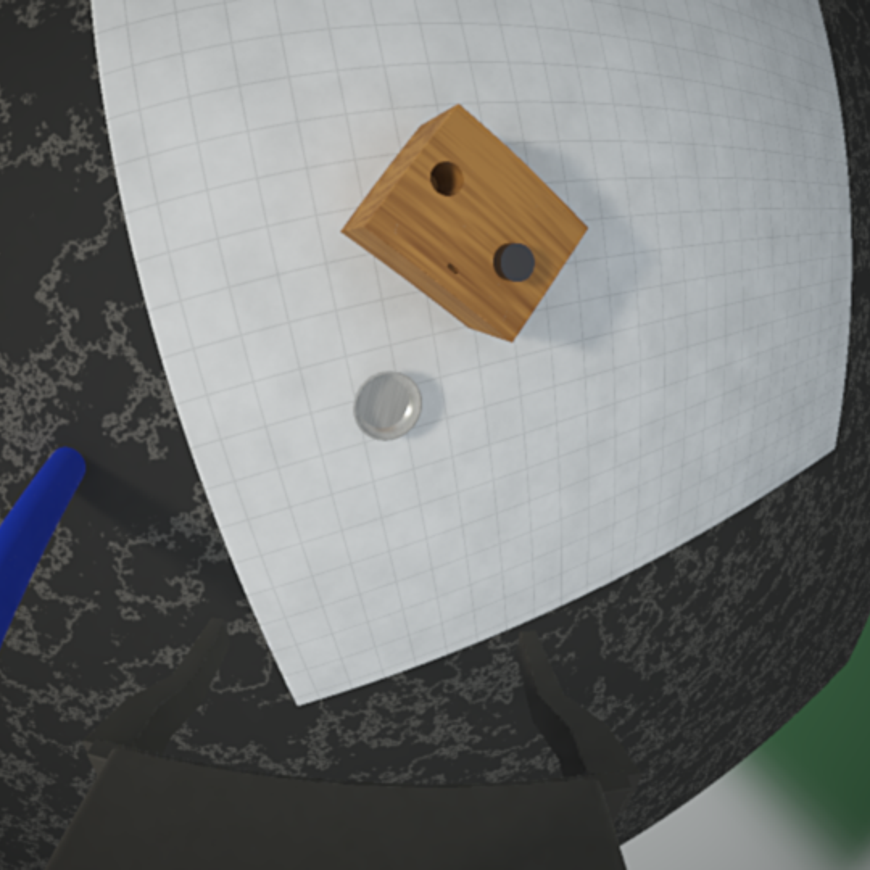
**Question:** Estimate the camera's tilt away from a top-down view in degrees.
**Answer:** 30

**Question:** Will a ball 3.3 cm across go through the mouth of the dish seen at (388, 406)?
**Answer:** Yes.

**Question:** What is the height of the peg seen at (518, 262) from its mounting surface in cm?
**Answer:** 1.2

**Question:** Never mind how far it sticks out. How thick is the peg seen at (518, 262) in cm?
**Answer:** 2.8

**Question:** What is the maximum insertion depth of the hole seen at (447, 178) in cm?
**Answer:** 4.8

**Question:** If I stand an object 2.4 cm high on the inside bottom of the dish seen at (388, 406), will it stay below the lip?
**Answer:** No.

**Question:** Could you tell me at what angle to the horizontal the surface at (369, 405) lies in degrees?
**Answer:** 0

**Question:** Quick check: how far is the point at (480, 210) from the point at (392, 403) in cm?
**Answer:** 17.8

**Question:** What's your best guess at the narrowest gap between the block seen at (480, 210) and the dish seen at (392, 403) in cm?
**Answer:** 6.4

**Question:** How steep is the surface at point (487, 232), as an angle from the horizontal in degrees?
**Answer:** 0

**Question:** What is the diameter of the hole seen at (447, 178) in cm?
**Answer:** 2.5

